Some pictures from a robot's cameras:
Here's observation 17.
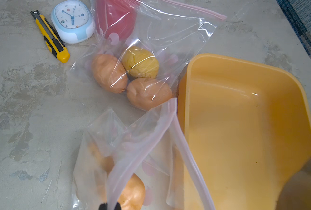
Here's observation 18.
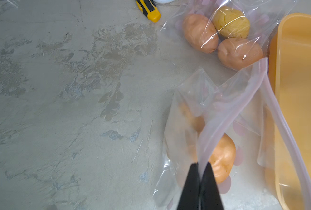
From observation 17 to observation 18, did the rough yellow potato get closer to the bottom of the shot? no
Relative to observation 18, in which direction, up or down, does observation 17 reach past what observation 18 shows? up
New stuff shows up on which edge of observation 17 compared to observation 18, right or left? right
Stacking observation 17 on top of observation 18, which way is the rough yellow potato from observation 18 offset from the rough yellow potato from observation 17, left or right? right
